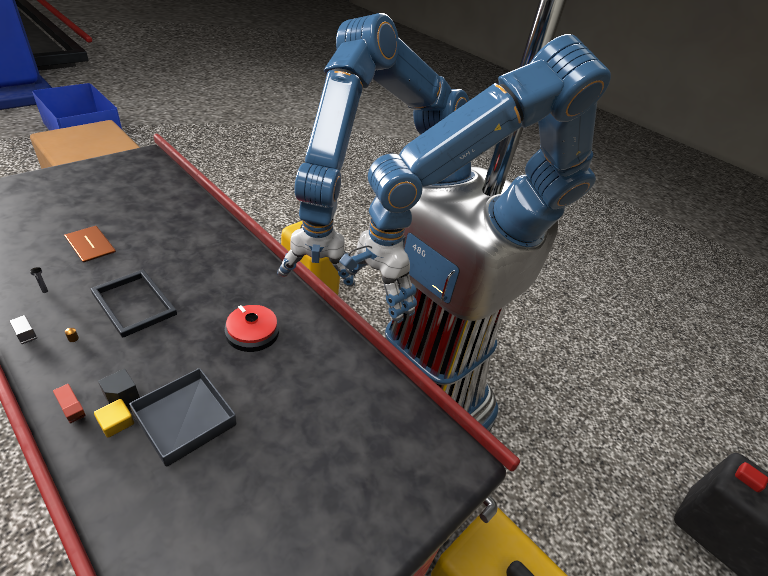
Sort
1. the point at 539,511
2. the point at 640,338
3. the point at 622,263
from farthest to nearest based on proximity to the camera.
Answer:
the point at 622,263, the point at 640,338, the point at 539,511

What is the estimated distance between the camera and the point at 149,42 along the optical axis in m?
4.745

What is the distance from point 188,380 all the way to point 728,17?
5102mm

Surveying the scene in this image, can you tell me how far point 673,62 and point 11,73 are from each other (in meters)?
5.412

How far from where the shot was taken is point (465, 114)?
28.09 inches

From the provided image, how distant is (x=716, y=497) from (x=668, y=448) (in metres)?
0.435

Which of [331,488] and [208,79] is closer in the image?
[331,488]

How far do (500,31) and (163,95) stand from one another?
3.782 m

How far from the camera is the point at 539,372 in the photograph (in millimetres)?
2243

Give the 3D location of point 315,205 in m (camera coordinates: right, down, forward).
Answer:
(-0.127, -0.152, 0.894)

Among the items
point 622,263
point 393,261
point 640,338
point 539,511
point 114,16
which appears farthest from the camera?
point 114,16

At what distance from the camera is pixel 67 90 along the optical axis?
3315 millimetres

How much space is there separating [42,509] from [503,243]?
1637 mm

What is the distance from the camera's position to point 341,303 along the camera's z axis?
1177 millimetres

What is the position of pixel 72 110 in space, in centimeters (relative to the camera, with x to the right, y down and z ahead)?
(-219.1, -124.9, 340.3)

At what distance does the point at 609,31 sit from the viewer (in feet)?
15.504

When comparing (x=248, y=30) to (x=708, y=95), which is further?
(x=248, y=30)

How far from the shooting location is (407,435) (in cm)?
96.6

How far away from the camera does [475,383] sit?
165.1cm

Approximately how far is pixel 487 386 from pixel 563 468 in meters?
0.454

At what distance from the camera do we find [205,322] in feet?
3.654

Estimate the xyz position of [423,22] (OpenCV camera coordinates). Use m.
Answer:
(0.511, -3.434, 6.258)

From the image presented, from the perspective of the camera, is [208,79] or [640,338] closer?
[640,338]
